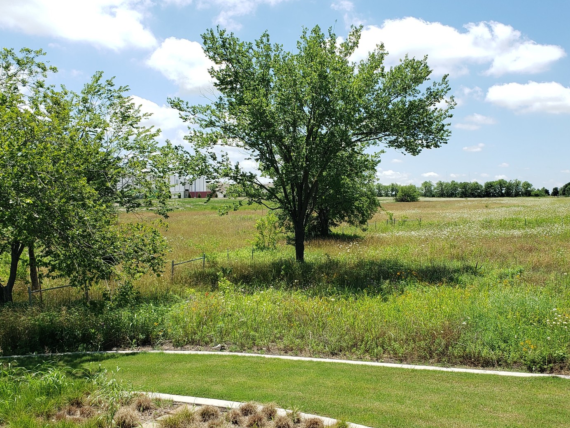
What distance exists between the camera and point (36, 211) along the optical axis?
30.0 ft

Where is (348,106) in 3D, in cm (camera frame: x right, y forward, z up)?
(215, 1414, 360)

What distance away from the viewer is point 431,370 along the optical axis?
671 cm

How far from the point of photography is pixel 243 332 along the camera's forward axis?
29.6 feet

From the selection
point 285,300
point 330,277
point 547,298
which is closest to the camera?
point 547,298

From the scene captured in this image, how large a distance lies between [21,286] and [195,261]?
627cm

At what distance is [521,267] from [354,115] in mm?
7434

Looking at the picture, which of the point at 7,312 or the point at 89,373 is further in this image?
the point at 7,312

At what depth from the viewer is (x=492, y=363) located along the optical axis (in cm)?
696

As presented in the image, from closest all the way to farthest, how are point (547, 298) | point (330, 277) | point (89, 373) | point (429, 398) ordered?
point (429, 398) → point (89, 373) → point (547, 298) → point (330, 277)

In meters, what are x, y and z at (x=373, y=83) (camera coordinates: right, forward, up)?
(3.14, 14.77, 4.58)

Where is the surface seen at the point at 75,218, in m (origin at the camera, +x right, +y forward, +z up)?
(-4.27, 9.47, -0.06)

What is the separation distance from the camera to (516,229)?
2621cm

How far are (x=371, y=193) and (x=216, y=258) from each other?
1095 cm

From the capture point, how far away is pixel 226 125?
1592 centimetres

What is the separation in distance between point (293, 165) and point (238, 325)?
23.9ft

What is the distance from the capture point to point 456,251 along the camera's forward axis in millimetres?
17953

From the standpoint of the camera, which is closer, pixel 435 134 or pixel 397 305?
pixel 397 305

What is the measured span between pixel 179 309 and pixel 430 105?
1082 centimetres

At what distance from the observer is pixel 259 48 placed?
52.5 feet

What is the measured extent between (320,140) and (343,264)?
467cm

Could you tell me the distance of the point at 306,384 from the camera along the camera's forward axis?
20.7 feet

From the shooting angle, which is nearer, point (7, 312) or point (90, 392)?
point (90, 392)
